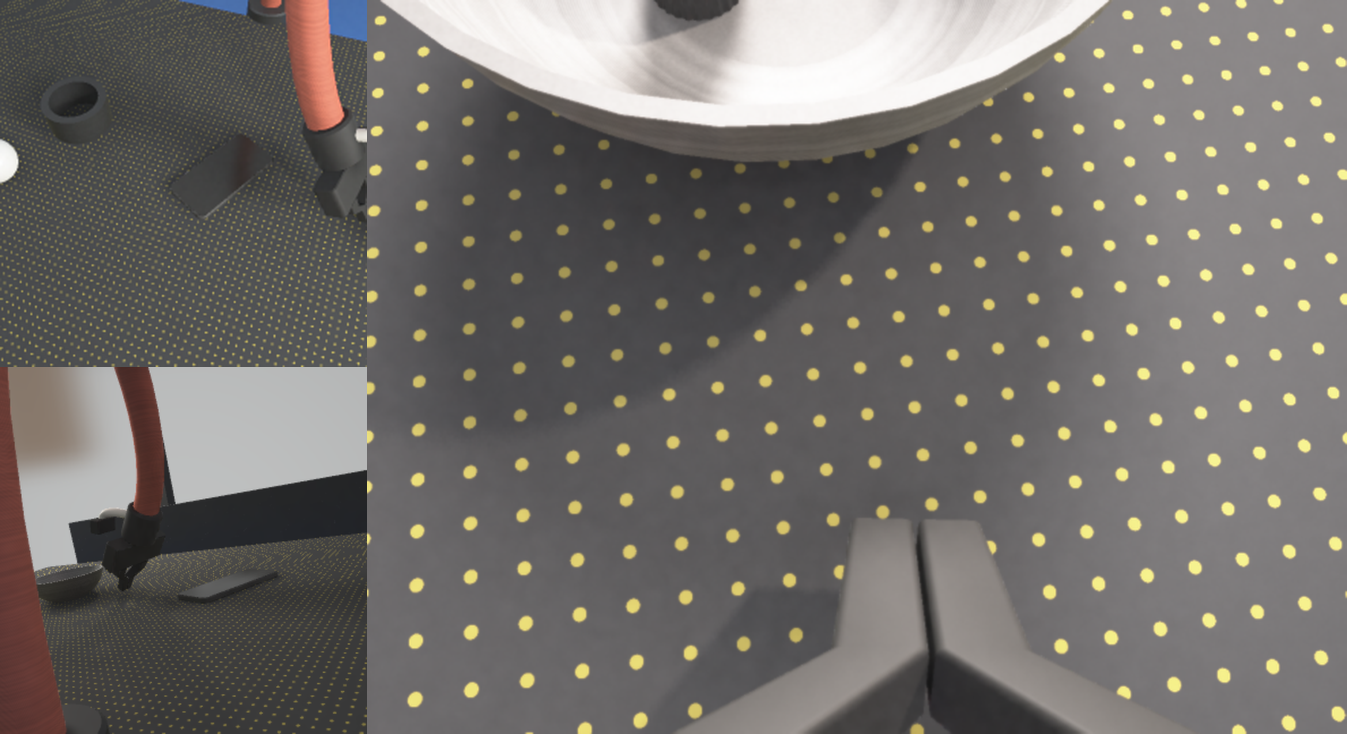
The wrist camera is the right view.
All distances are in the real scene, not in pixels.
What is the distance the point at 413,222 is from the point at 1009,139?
0.12 metres

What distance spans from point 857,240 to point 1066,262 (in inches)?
1.67

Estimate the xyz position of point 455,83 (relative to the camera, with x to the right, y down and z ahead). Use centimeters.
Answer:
(-8.4, -5.9, 12.3)

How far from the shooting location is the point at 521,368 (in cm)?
11.0

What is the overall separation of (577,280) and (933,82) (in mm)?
77

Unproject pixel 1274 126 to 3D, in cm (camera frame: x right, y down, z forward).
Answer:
(9.0, -5.2, 12.7)

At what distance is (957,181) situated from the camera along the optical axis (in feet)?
0.40

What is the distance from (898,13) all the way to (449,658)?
0.488 feet

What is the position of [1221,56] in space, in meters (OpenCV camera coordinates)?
(0.081, -0.069, 0.130)

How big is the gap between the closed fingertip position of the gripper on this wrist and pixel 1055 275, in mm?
62

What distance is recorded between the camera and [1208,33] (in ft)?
0.43

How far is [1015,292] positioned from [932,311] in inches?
0.68

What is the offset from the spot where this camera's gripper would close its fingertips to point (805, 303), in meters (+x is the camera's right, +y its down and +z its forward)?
(-0.019, -0.042, 0.020)

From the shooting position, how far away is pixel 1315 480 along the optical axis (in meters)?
0.11

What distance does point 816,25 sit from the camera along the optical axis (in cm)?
12.4

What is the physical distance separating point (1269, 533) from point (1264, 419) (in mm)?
21

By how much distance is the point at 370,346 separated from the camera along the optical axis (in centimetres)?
11.0

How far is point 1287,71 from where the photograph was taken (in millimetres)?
130

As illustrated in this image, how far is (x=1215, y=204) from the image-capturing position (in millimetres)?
122

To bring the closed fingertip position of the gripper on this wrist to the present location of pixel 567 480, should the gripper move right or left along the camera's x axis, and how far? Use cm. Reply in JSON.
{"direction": "left", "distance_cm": 6.1}

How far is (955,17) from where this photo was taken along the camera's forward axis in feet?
0.40
